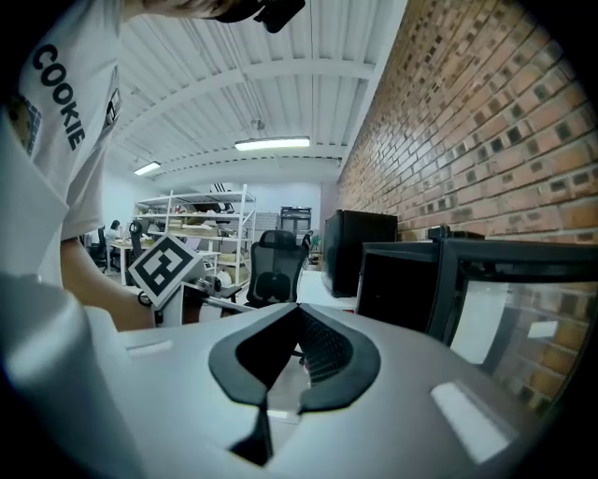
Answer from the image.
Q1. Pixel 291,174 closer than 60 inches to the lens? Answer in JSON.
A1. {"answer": false}

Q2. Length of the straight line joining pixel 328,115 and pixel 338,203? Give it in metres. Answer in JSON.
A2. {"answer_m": 1.550}

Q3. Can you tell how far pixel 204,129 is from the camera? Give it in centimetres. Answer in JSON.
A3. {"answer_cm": 182.2}

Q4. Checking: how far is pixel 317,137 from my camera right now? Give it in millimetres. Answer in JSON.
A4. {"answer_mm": 2143}

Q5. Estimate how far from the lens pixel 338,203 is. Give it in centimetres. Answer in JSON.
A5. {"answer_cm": 268.5}

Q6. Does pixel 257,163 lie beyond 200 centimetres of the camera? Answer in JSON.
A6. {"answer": true}

